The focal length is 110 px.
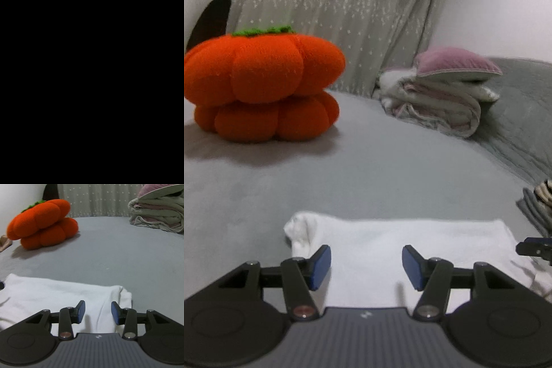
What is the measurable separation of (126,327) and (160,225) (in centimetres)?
90.0

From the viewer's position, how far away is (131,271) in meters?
0.284

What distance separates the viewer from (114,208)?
1.915 meters

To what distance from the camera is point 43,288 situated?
24.6 centimetres

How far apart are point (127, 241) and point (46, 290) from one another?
410mm

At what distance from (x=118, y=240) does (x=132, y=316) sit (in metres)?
0.469

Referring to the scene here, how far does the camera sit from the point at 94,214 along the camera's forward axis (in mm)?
2105

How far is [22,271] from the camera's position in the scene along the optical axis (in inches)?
13.50

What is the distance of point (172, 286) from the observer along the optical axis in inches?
8.59

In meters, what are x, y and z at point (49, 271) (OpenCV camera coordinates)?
(-0.131, -0.013, 0.321)

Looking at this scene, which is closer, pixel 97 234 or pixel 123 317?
pixel 123 317

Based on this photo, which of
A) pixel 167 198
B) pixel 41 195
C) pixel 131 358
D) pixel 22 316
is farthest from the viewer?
pixel 41 195

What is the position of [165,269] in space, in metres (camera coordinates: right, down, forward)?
(0.222, -0.021, 0.277)

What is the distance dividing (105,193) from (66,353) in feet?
8.080

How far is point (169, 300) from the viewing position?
189 millimetres

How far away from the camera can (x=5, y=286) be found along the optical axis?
25.9 cm

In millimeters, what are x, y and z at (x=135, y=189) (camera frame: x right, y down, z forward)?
(842, -1735, 1523)

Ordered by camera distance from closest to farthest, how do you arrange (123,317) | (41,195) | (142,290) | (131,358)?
(131,358) < (123,317) < (142,290) < (41,195)

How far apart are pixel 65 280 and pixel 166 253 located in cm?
38.1

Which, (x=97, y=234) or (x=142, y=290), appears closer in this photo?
(x=142, y=290)

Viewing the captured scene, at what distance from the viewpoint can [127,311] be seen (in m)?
0.090

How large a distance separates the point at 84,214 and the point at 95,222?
151.9 cm
